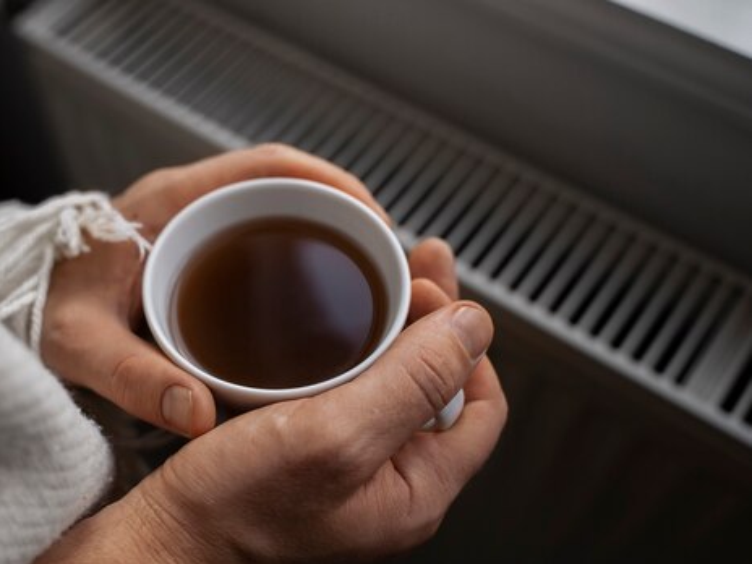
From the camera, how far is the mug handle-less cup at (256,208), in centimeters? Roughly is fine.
46

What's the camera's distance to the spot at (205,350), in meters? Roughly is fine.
0.47

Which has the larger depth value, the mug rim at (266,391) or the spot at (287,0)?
spot at (287,0)

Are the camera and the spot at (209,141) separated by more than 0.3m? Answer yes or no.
Yes

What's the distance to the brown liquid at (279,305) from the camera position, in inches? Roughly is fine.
19

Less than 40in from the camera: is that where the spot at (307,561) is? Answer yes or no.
Yes

